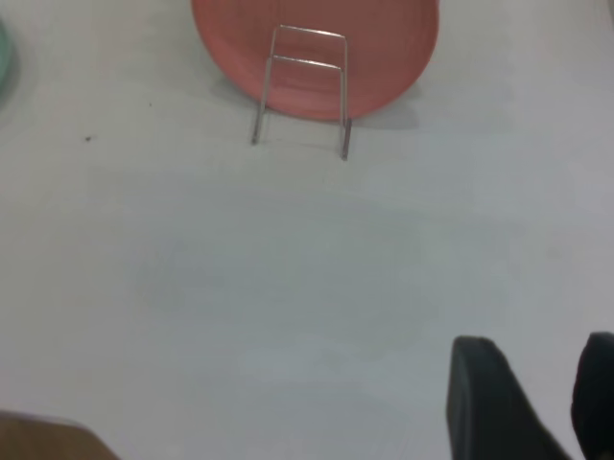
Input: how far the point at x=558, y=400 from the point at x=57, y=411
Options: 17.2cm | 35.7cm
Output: 35.7cm
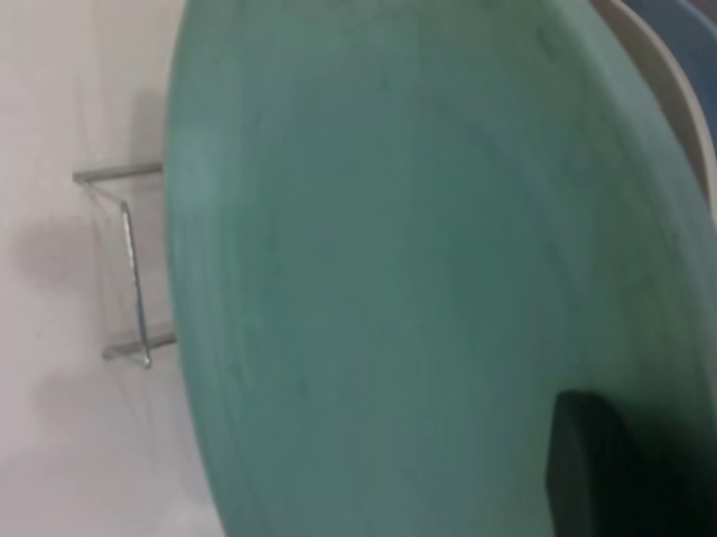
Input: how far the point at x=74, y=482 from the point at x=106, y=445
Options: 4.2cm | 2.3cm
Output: 2.3cm
